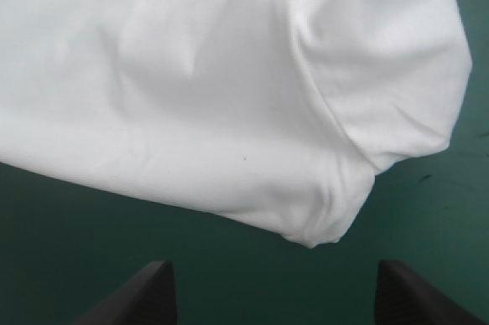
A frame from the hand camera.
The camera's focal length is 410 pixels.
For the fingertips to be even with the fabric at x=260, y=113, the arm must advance 9.2 cm.
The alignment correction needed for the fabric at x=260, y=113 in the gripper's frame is 0.5 cm left and 3.4 cm up.
